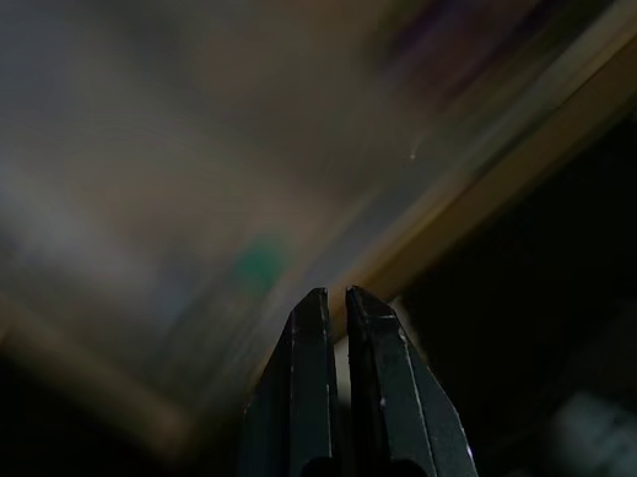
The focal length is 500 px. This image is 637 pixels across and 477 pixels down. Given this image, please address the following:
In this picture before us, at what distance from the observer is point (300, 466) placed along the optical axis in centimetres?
6.4

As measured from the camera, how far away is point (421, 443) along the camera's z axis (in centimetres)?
6.9

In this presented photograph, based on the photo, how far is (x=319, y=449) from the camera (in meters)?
0.066

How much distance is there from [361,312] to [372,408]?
0.070ft

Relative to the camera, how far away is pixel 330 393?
7.4 cm

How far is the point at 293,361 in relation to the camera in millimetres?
80

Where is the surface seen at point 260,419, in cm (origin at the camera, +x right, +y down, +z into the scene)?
(-0.8, 2.6, 7.1)

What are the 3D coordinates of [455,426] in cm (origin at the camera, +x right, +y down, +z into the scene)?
(2.0, 2.7, 7.3)

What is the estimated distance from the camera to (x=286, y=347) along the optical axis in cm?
8.3

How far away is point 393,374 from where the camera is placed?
7.9cm

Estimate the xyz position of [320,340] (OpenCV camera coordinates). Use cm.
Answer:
(0.0, 1.7, 8.5)

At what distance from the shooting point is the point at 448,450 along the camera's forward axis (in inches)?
2.72

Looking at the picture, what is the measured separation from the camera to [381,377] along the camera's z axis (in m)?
0.079
